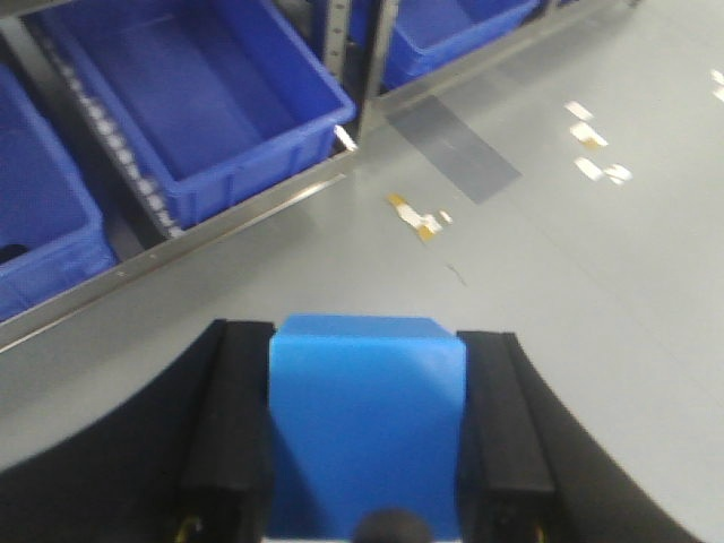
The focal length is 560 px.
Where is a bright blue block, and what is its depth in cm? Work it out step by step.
Position in the image: (368, 430)
Endpoints: (366, 515), (368, 316)
Size in the image = √((368 - 366)² + (515 - 316)²) = 199 px
Physical size ≈ 4.2 cm
Depth = focal length · physical size / size in the image = 560 · 4.2 / 199 = 11.8 cm
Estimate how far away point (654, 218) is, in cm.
140.3
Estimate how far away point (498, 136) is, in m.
1.493
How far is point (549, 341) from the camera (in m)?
1.182
